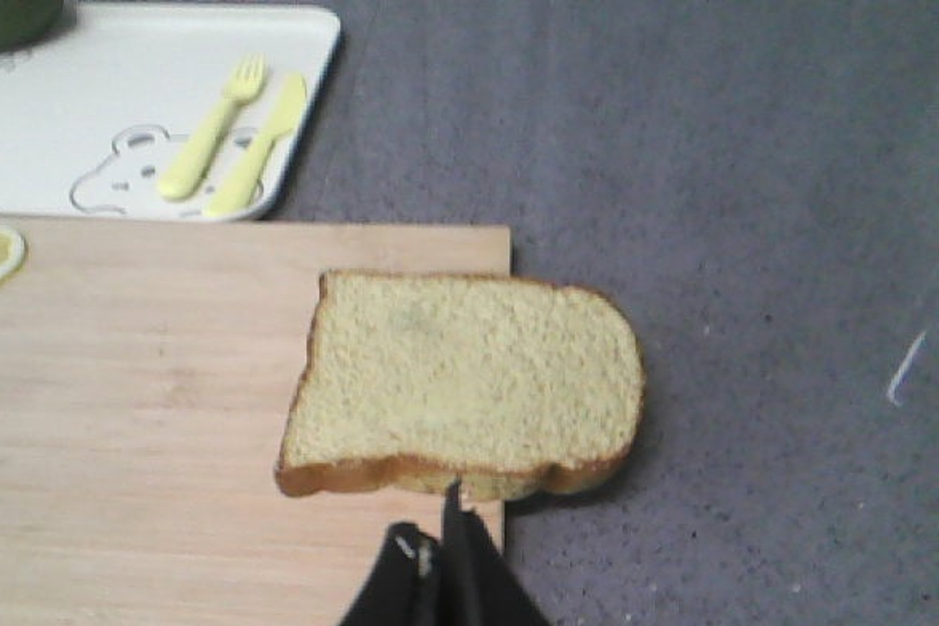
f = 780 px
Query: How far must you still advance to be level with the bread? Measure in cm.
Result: Approx. 19.7 centimetres.
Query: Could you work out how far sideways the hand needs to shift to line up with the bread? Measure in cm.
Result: Right: 2.7 centimetres.
